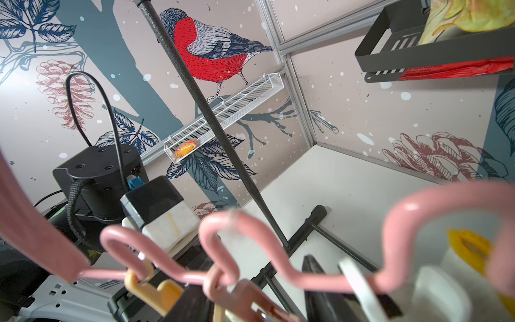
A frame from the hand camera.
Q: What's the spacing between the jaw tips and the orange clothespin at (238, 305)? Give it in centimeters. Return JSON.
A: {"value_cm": 2.0}
